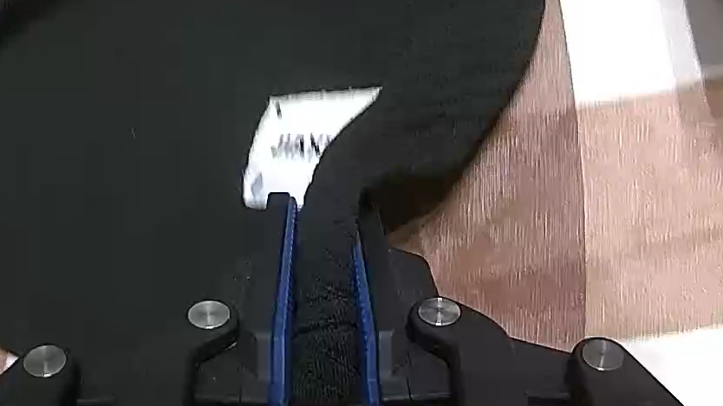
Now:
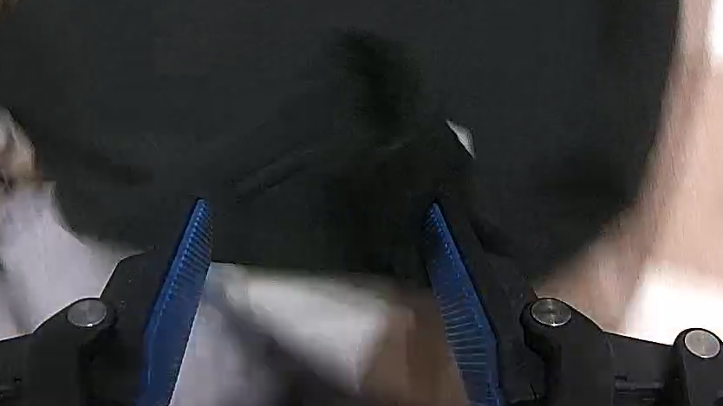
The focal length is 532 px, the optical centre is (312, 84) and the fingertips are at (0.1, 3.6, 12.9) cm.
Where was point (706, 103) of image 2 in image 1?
[588, 151]
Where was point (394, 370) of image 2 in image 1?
out of view
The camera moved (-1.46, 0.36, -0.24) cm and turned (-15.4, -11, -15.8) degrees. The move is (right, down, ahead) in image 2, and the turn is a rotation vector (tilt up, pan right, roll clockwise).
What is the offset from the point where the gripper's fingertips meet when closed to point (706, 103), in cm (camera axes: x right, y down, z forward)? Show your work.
Same point in image 1: (588, 151)
Lens distortion: too large to triangulate
Estimated depth ≈ 11.6 cm
Right of the camera ≈ 10.8 cm
Down from the camera ≈ 0.5 cm
Offset = (right, down, depth) − fingertips = (10.8, 0.5, 11.6) − (0.1, 3.6, 12.9) = (10.7, -3.1, -1.3) cm
If I closed now, would that point be between the fingertips? no
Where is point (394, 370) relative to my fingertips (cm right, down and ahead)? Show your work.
Same point in image 1: out of view, so can't triangulate
Estimated depth ≈ 13.2 cm
Right of the camera ≈ 2.3 cm
Down from the camera ≈ 8.0 cm
Offset = (right, down, depth) − fingertips = (2.3, 8.0, 13.2) − (0.1, 3.6, 12.9) = (2.2, 4.4, 0.3) cm
If I closed now, would that point be between the fingertips? no
